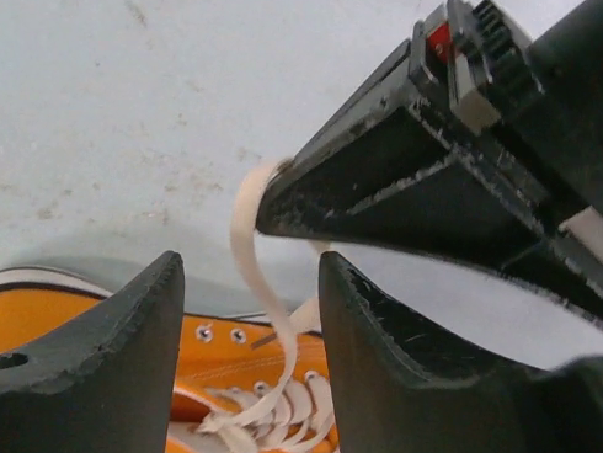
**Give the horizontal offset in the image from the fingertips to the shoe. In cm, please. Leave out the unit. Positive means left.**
-0.1

